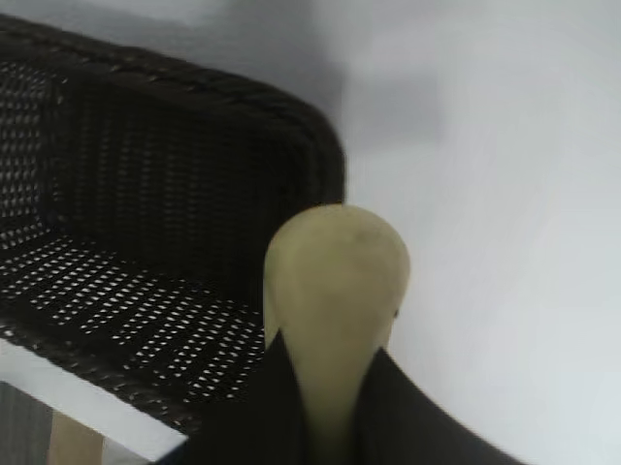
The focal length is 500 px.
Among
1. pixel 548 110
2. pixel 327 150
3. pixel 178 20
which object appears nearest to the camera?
pixel 327 150

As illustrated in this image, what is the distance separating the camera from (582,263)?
271 mm

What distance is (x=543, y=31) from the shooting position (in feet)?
0.871

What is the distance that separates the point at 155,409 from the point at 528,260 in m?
0.221

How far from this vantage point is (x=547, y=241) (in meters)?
0.276

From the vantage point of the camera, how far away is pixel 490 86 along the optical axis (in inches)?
10.88

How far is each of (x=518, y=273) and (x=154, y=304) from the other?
0.755ft

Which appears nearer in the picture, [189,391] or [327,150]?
[327,150]

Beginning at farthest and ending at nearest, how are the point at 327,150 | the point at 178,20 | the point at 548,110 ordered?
the point at 178,20, the point at 548,110, the point at 327,150

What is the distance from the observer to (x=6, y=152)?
0.358 meters

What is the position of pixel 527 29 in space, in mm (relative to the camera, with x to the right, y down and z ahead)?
(114, -103, 268)

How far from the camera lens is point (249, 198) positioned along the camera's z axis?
328mm

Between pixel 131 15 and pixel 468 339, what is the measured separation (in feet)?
1.000

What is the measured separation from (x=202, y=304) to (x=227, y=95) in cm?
17.0

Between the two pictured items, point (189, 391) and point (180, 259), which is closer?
point (189, 391)

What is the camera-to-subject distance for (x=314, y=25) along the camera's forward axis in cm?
30.4

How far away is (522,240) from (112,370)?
0.244 m

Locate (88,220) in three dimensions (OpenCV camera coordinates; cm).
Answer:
(-16.8, -0.1, 37.4)

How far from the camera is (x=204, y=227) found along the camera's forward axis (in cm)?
34.1

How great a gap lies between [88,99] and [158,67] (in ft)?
0.521

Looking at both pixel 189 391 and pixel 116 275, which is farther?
pixel 116 275

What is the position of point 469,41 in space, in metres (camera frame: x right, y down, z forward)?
(0.086, -0.100, 0.277)

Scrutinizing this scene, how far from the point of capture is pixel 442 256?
29.4 cm
